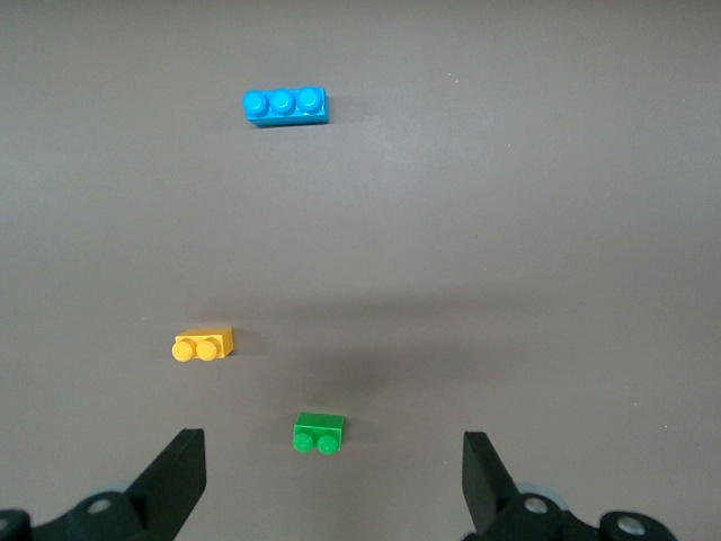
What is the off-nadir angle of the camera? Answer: approx. 8°
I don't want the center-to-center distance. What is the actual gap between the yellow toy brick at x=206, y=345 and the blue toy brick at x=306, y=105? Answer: approx. 263 millimeters
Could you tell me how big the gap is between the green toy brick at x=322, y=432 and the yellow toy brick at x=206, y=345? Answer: approx. 127 millimeters
